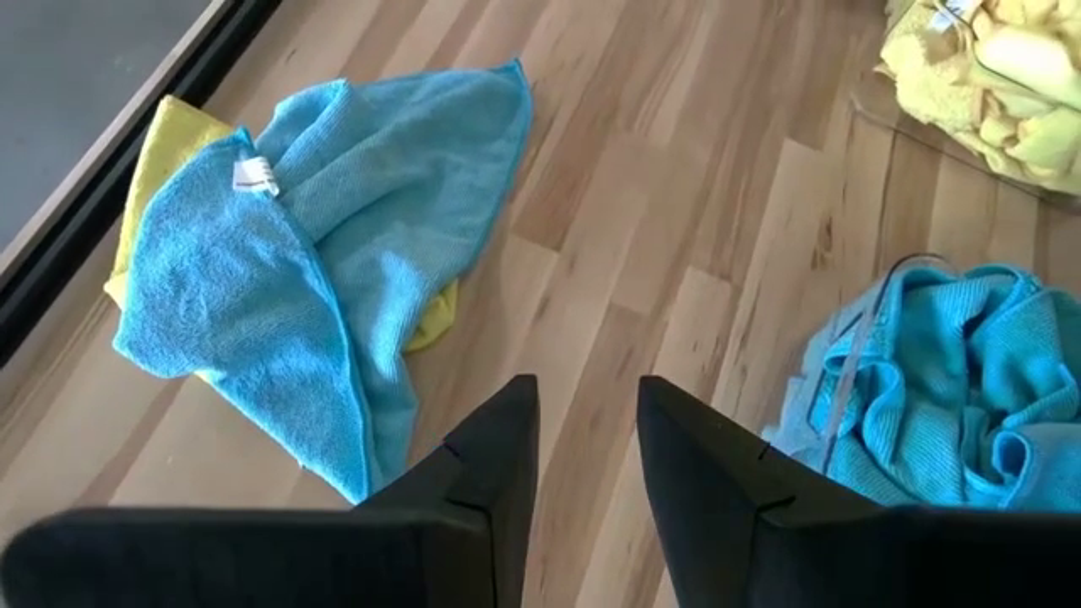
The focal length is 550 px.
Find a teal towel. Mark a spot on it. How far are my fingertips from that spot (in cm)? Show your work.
Where the fingertips would meet: at (595, 404), depth: about 11.0 cm
Teal towel: at (282, 286), depth: about 31.0 cm
Ahead = object depth - fingertip depth = 31.0 - 11.0 = 20.0 cm
Right of the fingertips: about -15.9 cm
Down from the fingertips: about -3.2 cm
Straight-line distance = sqrt(ahead^2 + right^2 + down^2) = sqrt(20.0^2 + (-15.9)^2 + (-3.2)^2) = 25.7 cm
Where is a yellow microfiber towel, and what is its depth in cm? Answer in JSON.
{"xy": [186, 127], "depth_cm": 34.5}
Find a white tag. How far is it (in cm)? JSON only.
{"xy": [254, 176], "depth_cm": 31.7}
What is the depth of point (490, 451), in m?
0.072
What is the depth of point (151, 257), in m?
0.300
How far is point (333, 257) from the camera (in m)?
0.331
